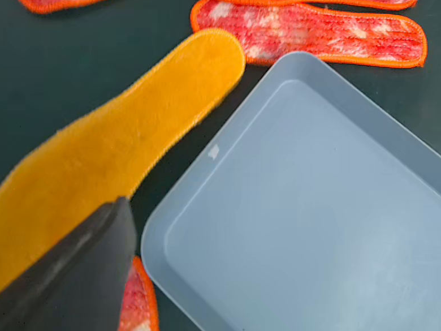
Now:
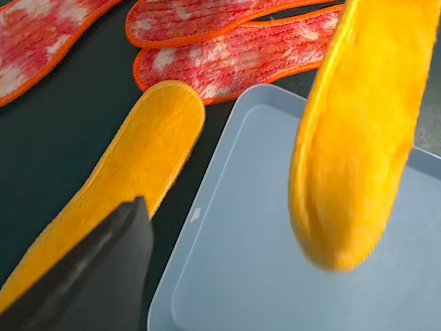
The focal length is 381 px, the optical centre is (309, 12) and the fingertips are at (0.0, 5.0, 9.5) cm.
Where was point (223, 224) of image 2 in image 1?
[239, 174]
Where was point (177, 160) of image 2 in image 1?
[208, 102]
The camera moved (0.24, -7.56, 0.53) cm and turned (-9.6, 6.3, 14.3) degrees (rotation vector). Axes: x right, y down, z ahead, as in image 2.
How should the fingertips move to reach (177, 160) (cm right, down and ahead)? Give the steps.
Match in image 1: (208, 102)
Lens distortion: small
Corrected for the turn = (208, 102) rotated by (9.6, -6.3, -14.3) degrees = (184, 66)
Disparity in y = 66 - 160 = -94 px
Pixels from centre = 66 - 12 = 54 px
Depth = (focal length × move down - pixels from centre × move ahead) / disparity = (381 × (-7.56) - 54 × 0.53) / (-94) = (-2880.36 - 28.62) / (-94) = -2908.98 / (-94) = 30.9 cm
Right of the camera ≈ -10.7 cm
Down from the camera ≈ 11.3 cm
From the fingertips = (right, down, depth) - fingertips = (-10.7, 11.3, 30.9) - (0.0, 5.0, 9.5) = (-10.7, 6.3, 21.4) cm
Between the fingers? no
